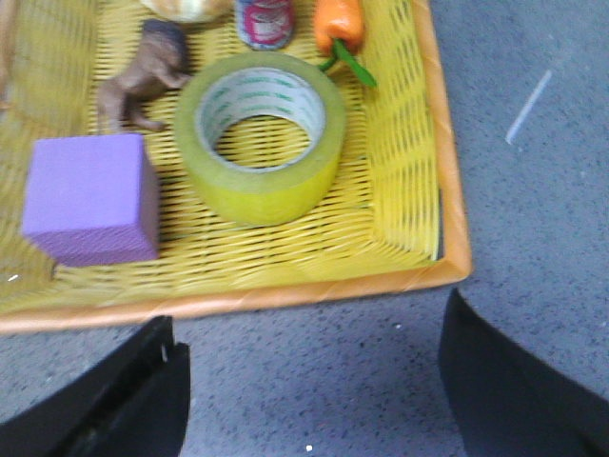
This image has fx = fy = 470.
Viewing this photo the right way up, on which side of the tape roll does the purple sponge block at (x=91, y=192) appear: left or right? left
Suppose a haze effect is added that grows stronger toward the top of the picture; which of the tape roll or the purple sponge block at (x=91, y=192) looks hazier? the tape roll
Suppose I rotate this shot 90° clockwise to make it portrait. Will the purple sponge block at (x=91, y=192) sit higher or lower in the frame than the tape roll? higher
